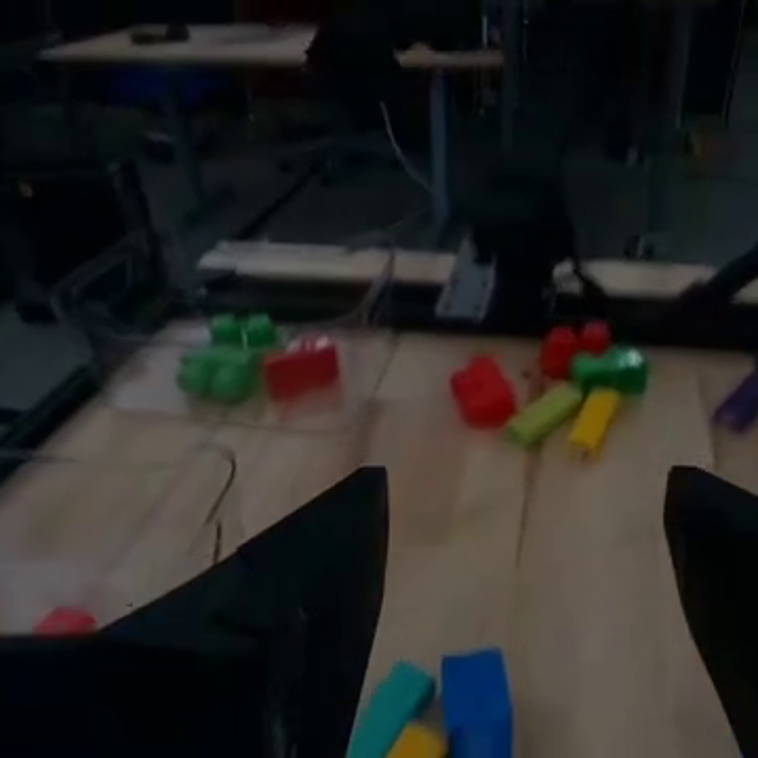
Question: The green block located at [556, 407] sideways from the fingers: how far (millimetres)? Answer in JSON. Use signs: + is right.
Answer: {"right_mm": 55}

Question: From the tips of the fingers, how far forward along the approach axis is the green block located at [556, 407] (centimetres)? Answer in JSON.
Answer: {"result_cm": 41.9}

